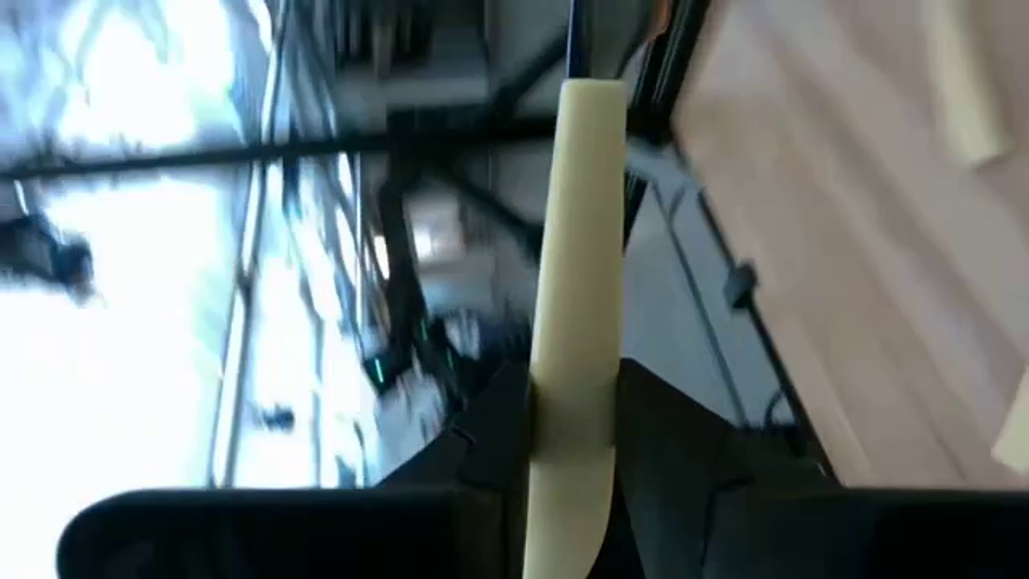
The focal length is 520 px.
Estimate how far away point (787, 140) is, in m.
0.421
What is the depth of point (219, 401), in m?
2.895
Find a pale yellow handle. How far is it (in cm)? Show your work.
Position in the image: (576, 335)
Edge pixels: (534, 327), (621, 332)
Size in pixels = sqrt((621 - 534)**2 + (332 - 327)**2) = 87 px
True size ~ 1.6 cm
Distance = focal length * true size / size in pixels = 520 * 1.6 / 87 = 9.6 cm
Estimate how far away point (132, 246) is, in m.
2.886
